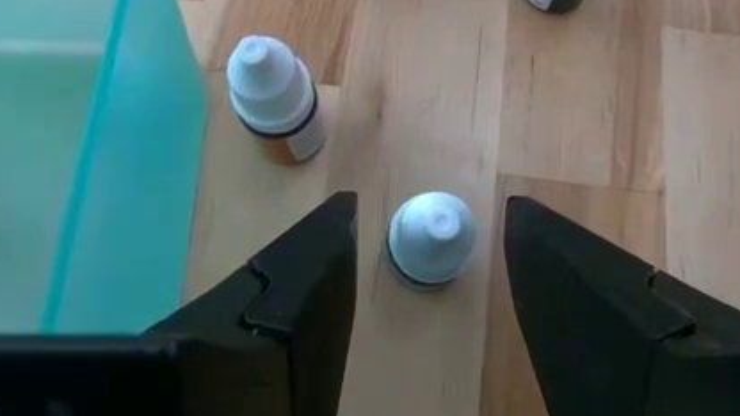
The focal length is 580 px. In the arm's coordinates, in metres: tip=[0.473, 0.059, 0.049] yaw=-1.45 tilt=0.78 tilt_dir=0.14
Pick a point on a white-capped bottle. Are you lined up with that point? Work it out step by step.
White-capped bottle: pixel (429, 237)
Where the gripper would land, going straight down: (443, 226)
Offset right in the picture ≈ -0.004 m
Offset up in the picture ≈ -0.005 m
Picture right, in the arm's axes = (cos(yaw), sin(yaw)) = (cos(-1.45), sin(-1.45)) = (0.121, -0.993)
Picture up, in the arm's axes = (-sin(yaw), cos(yaw)) = (0.993, 0.121)
Move = offset right × picture right + offset up × picture up = -0.004 × (0.121, -0.993) + (-0.005) × (0.993, 0.121) = (-0.005, 0.003) m
Target = tip + move = (0.473, 0.059) + (-0.005, 0.003) = (0.468, 0.062) m
Length of the move = √((-0.005)² + 0.003²) = 0.006 m
Lined up (within 0.02 m)? 0.006 < 0.02, so yes
